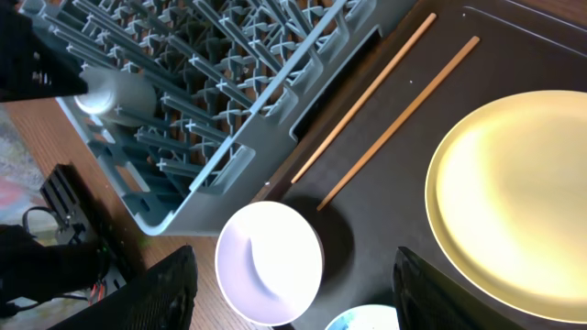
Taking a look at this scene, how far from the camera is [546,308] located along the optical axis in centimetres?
23.1

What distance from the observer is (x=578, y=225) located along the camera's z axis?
0.241 metres

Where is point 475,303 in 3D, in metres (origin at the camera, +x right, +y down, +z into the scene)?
(0.038, 0.029, 0.061)

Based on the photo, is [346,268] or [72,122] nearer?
[346,268]

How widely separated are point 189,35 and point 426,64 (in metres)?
0.326

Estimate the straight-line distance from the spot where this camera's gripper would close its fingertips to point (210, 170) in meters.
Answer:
0.200

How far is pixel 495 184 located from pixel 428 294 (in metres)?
0.250

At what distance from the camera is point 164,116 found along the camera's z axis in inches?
16.84

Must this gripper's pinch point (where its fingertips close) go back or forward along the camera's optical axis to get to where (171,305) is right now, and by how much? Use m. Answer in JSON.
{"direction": "back", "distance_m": 0.017}

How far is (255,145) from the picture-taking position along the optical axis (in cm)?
29.9

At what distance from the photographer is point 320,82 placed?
1.002 feet

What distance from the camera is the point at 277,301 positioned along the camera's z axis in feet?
1.054

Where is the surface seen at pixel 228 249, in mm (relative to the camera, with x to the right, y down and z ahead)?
(-68, 95, 328)

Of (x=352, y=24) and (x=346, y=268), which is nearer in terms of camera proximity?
(x=352, y=24)

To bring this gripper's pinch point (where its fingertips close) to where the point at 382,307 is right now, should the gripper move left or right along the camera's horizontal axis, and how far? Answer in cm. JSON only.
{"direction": "right", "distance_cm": 8.2}

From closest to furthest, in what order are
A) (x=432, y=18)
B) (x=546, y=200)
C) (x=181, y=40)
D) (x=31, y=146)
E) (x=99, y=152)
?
(x=546, y=200) < (x=432, y=18) < (x=99, y=152) < (x=181, y=40) < (x=31, y=146)

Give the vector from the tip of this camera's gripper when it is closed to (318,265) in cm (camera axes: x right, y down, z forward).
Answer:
(2.6, 5.9, 17.8)

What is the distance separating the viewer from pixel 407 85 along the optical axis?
0.315 metres

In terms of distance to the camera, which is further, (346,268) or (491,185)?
(346,268)

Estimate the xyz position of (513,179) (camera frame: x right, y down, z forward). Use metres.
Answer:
(0.198, 0.014, 0.263)

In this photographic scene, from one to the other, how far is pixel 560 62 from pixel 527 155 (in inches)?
3.57

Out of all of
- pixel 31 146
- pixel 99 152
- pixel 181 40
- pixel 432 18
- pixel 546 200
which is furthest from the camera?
pixel 31 146

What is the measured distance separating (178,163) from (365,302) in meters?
0.245

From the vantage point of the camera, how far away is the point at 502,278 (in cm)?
25.3

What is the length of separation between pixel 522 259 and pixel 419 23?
0.822ft

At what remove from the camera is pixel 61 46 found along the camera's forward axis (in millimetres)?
487

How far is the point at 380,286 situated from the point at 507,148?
6.91 inches
